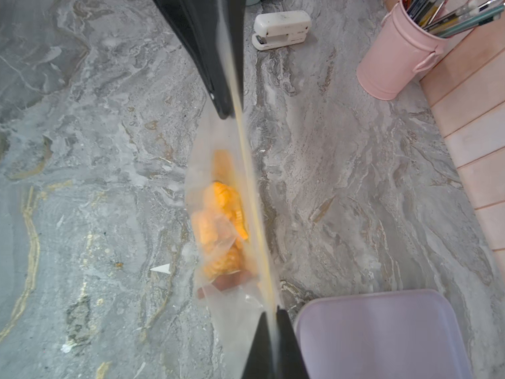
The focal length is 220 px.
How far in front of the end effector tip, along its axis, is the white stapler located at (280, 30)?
0.384 m or so.

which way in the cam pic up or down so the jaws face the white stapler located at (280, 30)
Up, in the camera frame.

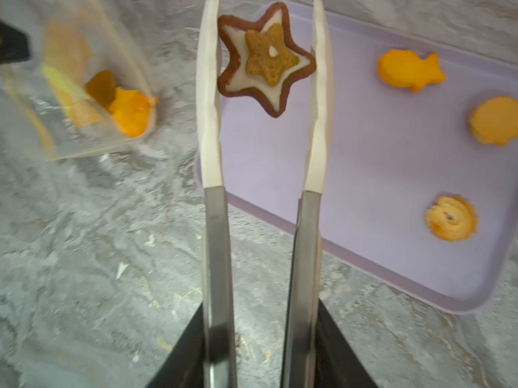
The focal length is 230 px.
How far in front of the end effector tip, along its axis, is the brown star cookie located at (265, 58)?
0.064 m or so.

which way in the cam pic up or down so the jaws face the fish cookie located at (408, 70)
Up, in the camera frame.

